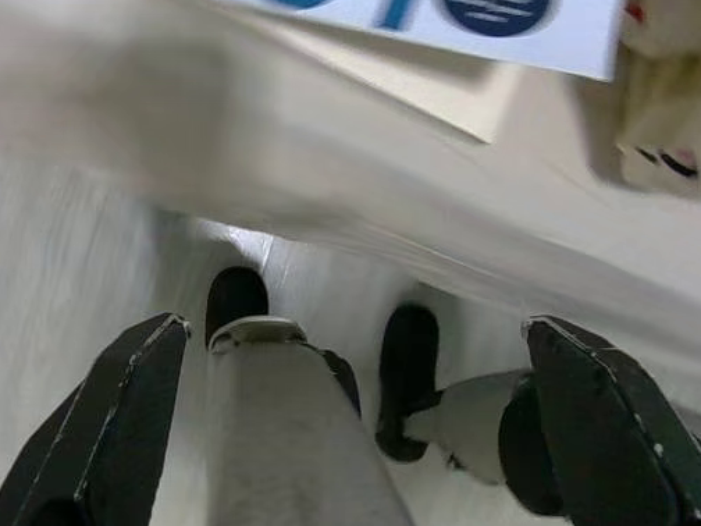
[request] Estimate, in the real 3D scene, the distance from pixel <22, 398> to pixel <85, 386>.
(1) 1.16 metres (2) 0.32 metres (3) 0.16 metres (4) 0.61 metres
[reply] 4
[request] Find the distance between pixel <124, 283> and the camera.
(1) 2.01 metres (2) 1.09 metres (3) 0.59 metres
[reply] 3
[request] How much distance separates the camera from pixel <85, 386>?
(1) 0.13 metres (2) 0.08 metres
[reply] 2
